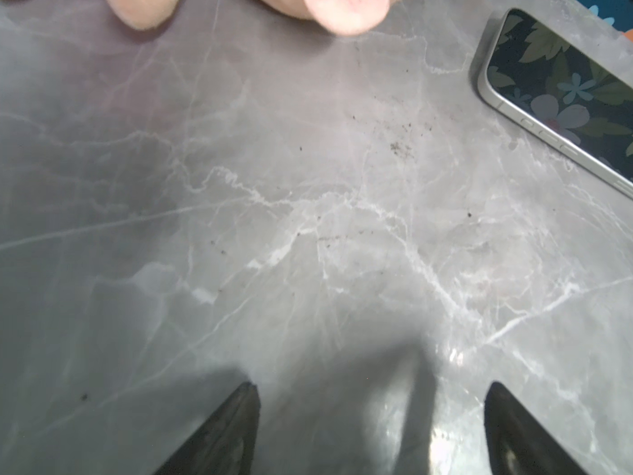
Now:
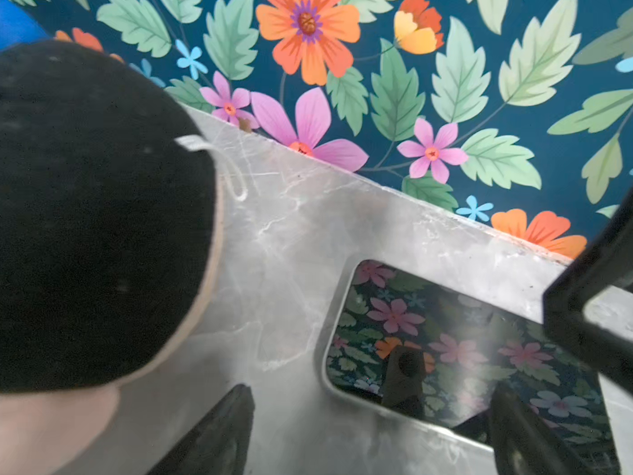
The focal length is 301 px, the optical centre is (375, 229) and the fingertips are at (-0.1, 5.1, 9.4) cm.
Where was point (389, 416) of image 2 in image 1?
[530, 126]
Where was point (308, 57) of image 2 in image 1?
out of view
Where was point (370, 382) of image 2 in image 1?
[519, 97]
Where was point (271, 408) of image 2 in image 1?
[439, 98]
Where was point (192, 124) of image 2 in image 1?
out of view
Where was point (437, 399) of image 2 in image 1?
[565, 128]
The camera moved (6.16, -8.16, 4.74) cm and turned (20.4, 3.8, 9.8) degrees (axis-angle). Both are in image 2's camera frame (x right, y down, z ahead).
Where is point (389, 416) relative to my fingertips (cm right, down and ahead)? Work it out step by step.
Match in image 1: (530, 126)
Lens distortion: small, but non-square pixels can throw off triangulation
Depth ≈ 13.7 cm
Right of the camera ≈ 0.7 cm
Down from the camera ≈ 8.0 cm
Offset = (right, down, depth) − fingertips = (0.7, 8.0, 13.7) − (-0.1, 5.1, 9.4) = (0.8, 2.9, 4.3) cm
Would closing now pinch that exact spot? no
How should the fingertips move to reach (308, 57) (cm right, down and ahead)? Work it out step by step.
Match in image 1: out of view, so can't triangulate
Depth ≈ 26.0 cm
Right of the camera ≈ -5.8 cm
Down from the camera ≈ -13.9 cm
Offset = (right, down, depth) − fingertips = (-5.8, -13.9, 26.0) − (-0.1, 5.1, 9.4) = (-5.7, -19.0, 16.6) cm
Would closing now pinch that exact spot? no
